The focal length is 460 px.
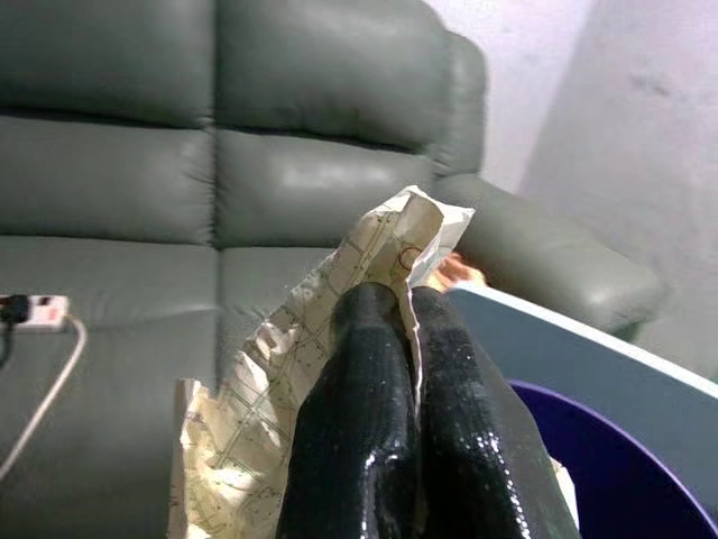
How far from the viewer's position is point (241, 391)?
12.6 cm

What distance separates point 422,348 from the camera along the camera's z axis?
0.227 feet

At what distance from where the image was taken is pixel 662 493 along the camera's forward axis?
1.358 ft

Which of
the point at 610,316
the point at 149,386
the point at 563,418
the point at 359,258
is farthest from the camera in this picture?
the point at 610,316

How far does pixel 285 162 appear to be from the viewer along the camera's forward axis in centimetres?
97.7

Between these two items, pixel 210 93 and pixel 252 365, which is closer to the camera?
pixel 252 365

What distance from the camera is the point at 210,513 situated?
111 millimetres

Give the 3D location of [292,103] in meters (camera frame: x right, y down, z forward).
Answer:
(-0.150, -0.346, 0.957)

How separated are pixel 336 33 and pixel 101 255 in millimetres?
634

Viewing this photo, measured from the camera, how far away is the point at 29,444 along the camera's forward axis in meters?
0.52

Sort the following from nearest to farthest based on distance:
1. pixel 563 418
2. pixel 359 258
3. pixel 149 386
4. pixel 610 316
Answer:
pixel 359 258
pixel 563 418
pixel 149 386
pixel 610 316

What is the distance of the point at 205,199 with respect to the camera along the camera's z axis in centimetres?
95.0

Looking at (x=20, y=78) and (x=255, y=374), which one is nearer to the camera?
(x=255, y=374)

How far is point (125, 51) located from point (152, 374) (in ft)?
2.07

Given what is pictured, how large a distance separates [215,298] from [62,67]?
1.722 feet

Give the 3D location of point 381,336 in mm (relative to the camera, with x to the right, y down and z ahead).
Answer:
(3, 10, 69)

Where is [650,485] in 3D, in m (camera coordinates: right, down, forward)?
(0.267, 0.202, 0.425)

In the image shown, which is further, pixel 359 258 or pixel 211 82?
pixel 211 82

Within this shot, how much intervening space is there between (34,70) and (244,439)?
1.01 metres

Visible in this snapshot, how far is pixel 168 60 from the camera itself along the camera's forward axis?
2.890ft

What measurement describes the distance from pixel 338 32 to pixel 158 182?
1.564ft

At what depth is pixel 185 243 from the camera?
3.070 ft
